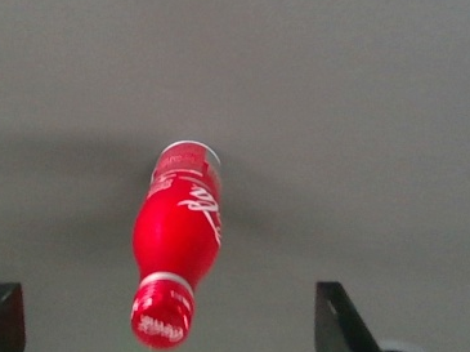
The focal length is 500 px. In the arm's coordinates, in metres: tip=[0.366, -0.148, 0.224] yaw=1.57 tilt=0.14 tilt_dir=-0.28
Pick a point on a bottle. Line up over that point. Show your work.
Bottle: pixel (177, 236)
Where the gripper would land: (194, 112)
Gap right in the image ≈ -0.003 m
Gap up in the image ≈ -0.025 m
Image right, in the arm's axes = (cos(yaw), sin(yaw)) = (cos(1.57), sin(1.57)) = (0.001, 1.000)
Image up, in the arm's axes = (-sin(yaw), cos(yaw)) = (-1.000, 0.001)
Move = gap right · image right + gap up · image up = -0.003 · (0.001, 1.000) + (-0.025) · (-1.000, 0.001) = (0.025, -0.003) m
Goal = tip + move = (0.366, -0.148) + (0.025, -0.003) = (0.391, -0.151) m
Length of the move = √(0.025² + (-0.003)²) = 0.025 m
Lined up already (within 0.02 m)? 0.025 ≥ 0.02, so no
